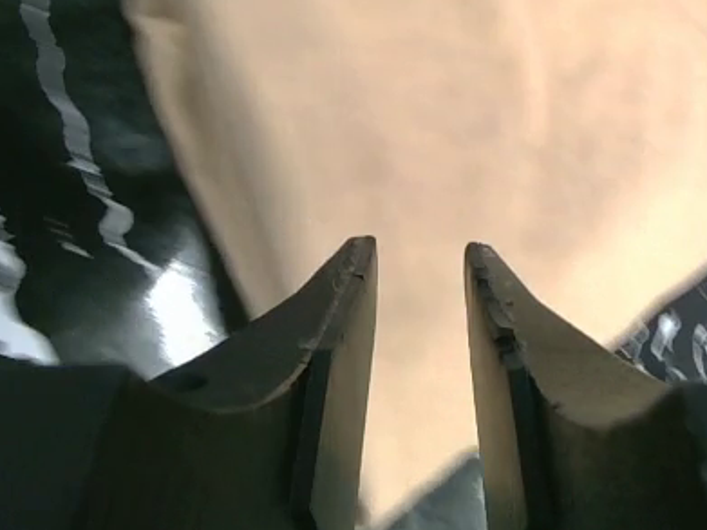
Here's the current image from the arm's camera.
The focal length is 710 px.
Determine how far the end effector tips are from the tan cloth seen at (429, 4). Give it in inches. Answer in a sentence. Answer: It measures 4.1 inches.
